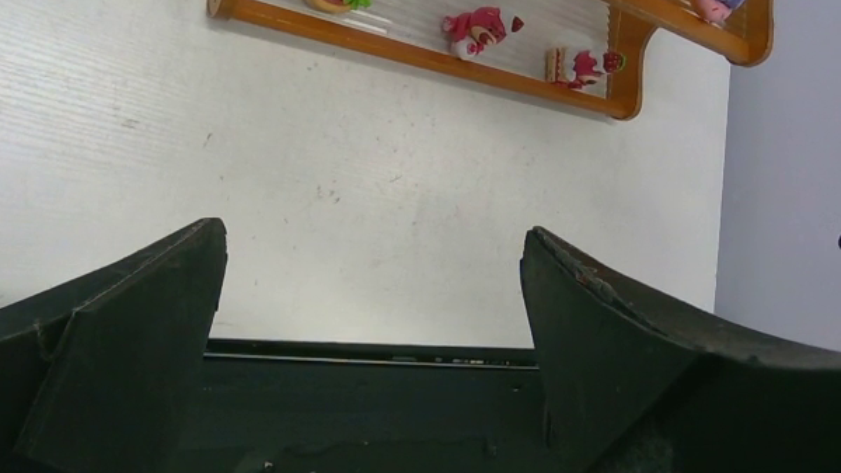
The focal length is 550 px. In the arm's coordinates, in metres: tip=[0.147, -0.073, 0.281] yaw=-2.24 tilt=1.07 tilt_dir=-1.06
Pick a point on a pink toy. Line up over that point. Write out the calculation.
Pink toy: pixel (478, 30)
Spot straight below the gripper: (157, 216)
Offset right in the picture: about 0.250 m
Offset up in the picture: about 0.162 m
Picture right, in the arm's axes = (cos(yaw), sin(yaw)) = (cos(-2.24), sin(-2.24)) = (-0.620, -0.784)
Picture up, in the arm's axes = (-sin(yaw), cos(yaw)) = (0.784, -0.620)
Move = offset right * picture right + offset up * picture up = 0.250 * (-0.620, -0.784) + 0.162 * (0.784, -0.620) = (-0.028, -0.296) m
Goal = tip + move = (0.147, -0.073) + (-0.028, -0.296) = (0.119, -0.369) m
Length of the move = sqrt((-0.028)^2 + (-0.296)^2) = 0.297 m
Lined up before moving (within 0.02 m)? 0.297 >= 0.02, so no
